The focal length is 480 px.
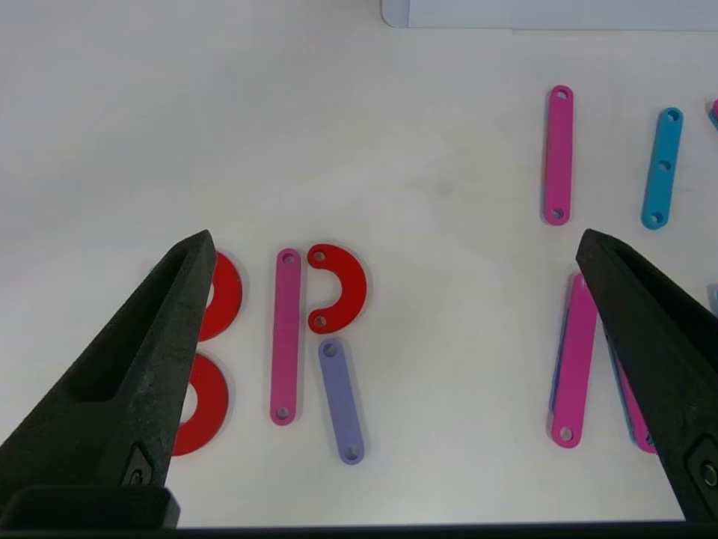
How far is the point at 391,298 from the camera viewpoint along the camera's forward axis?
1.212 ft

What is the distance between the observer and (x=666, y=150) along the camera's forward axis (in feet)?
1.333

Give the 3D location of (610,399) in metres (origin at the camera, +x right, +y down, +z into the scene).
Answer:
(0.184, 0.095, 0.349)

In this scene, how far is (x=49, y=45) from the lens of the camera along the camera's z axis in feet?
1.429

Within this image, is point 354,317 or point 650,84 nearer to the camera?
point 354,317

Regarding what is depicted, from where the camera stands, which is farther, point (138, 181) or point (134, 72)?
point (134, 72)

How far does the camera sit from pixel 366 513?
325 mm

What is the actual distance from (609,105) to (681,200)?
4.09 inches

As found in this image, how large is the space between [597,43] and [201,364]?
1.473ft

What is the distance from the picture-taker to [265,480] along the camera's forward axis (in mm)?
330

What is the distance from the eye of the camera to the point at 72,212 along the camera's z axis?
38.6cm

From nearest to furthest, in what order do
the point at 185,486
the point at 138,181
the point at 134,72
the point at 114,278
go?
the point at 185,486, the point at 114,278, the point at 138,181, the point at 134,72

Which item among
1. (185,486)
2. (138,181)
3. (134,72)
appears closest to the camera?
(185,486)

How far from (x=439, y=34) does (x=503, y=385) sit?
1.049 feet

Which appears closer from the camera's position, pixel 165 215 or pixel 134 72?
pixel 165 215

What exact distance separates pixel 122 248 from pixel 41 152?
0.117 m

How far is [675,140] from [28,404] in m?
0.553

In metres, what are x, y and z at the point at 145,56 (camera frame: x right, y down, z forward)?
(-0.193, -0.192, 0.433)

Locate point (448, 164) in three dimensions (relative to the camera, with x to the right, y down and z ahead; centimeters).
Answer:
(7.5, -8.9, 40.5)

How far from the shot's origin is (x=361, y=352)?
0.357m

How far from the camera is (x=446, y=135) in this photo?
414 millimetres

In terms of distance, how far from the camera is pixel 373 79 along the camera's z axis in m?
0.430

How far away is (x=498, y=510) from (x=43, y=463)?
0.324 m
